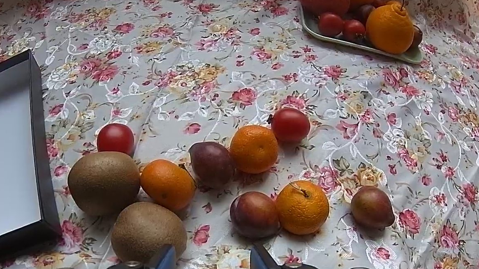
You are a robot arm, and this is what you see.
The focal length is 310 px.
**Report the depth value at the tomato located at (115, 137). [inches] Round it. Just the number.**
10

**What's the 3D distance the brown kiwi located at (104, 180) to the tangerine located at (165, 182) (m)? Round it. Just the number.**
0.04

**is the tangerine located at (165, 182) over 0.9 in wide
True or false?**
true

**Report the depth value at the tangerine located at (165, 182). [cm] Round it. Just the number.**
22

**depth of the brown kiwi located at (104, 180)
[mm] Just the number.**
208

